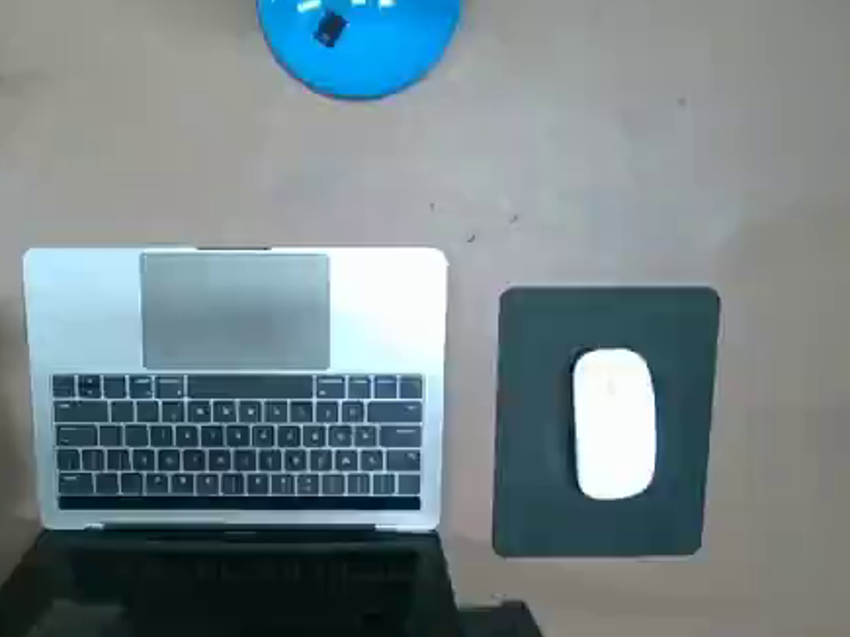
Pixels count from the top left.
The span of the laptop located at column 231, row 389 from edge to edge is 210 mm.
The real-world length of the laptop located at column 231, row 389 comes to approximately 305 mm.
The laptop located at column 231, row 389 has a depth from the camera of 561 mm.
